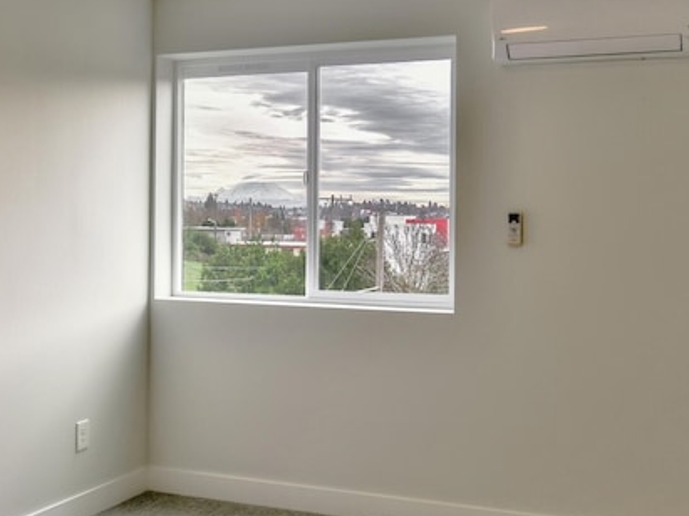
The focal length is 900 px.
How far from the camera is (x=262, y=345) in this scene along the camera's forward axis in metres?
3.94

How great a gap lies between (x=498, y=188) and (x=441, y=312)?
0.55 metres

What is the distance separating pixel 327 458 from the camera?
12.6ft

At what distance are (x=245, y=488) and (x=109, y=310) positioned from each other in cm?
98

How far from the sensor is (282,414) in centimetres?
391

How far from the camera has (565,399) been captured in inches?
137

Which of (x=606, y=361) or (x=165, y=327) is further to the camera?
(x=165, y=327)

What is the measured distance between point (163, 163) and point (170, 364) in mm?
930

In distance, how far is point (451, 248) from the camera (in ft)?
12.3

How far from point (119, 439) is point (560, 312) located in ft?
6.50

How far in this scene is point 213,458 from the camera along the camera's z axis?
159 inches

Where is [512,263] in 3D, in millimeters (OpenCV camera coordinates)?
(652, 22, 3523)

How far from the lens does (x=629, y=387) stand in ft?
11.1

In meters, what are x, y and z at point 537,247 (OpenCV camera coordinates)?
(0.74, -0.04, 3.49)

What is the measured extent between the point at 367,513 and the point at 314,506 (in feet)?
0.79

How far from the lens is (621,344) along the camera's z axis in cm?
339

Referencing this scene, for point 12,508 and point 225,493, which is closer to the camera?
point 12,508

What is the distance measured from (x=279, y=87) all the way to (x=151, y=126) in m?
0.62

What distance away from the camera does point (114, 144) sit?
3889 mm

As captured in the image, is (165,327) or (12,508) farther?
(165,327)

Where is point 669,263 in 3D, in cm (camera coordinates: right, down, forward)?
(119, 2, 333)
